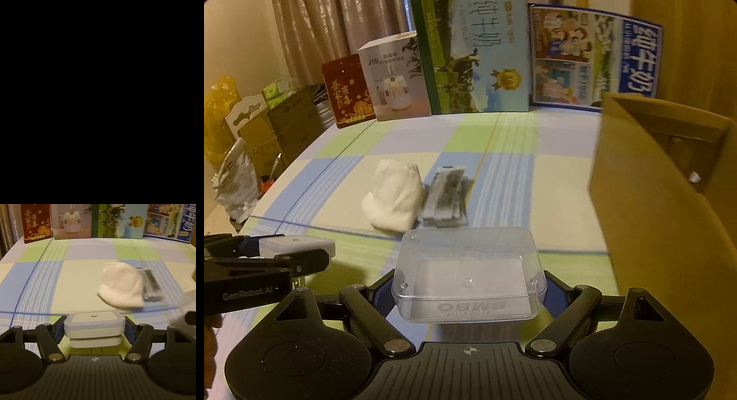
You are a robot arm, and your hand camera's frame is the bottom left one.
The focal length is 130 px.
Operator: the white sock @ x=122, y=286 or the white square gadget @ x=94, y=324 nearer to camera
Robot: the white square gadget
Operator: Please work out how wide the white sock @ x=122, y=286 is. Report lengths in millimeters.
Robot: It's about 79 mm across.
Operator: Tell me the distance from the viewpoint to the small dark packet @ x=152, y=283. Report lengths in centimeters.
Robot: Roughly 25.6 cm.
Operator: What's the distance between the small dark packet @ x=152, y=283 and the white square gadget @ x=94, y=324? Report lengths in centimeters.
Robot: approx 18.7 cm
